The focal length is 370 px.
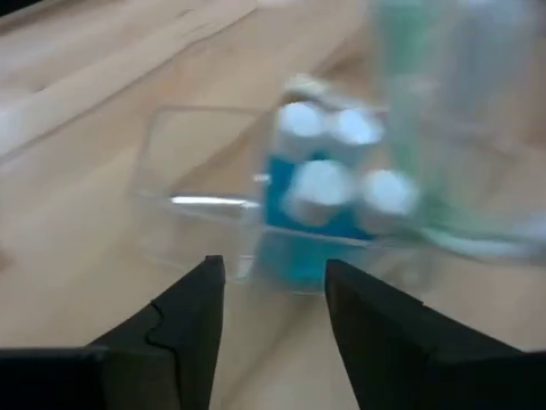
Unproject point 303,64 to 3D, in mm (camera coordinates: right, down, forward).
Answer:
(26, -127, 336)

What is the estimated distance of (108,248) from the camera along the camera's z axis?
21.8 cm

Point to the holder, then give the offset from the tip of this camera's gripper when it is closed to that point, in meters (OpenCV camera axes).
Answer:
(305, 260), offset (0.015, 0.008, 0.078)

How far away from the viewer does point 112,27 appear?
12.40 inches

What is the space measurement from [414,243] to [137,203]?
192mm

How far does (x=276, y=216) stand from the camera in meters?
0.18

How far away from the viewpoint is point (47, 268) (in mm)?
205

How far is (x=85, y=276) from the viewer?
0.21m

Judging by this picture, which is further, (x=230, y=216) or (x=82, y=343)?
(x=230, y=216)

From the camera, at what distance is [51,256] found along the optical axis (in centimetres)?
20.9

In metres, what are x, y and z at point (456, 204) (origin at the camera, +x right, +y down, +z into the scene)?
(0.137, 0.000, 0.287)

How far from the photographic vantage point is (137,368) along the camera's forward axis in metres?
0.04

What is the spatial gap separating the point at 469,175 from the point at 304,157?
190 mm

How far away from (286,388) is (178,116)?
203 mm

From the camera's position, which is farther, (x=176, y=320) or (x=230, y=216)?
(x=230, y=216)

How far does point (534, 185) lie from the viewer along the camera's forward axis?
1.026 ft

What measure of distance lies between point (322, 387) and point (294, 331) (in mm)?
33

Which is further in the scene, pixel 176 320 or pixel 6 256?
pixel 6 256
